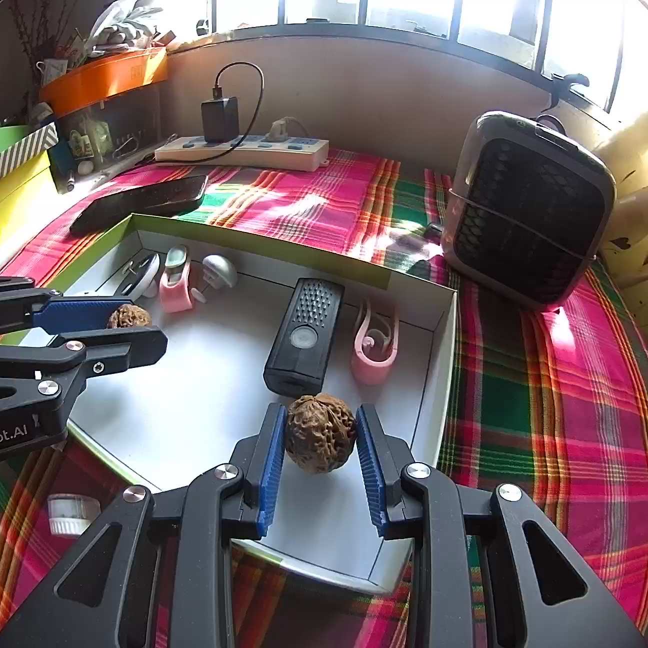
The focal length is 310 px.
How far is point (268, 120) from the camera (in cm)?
43.9
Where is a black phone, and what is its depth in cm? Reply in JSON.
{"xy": [182, 195], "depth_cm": 26.9}
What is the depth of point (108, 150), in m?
0.385
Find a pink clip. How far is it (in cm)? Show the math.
Position in the image: (374, 344)
Endpoints: (354, 340), (397, 345)
Span in pixels = sqrt((397 - 354)^2 + (345 - 340)^2) = 43 px
Physical span ≈ 2.2 cm
Distance from the camera = focal length * physical span / span in pixels = 310 * 2.2 / 43 = 15.9 cm
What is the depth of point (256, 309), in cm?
18.4
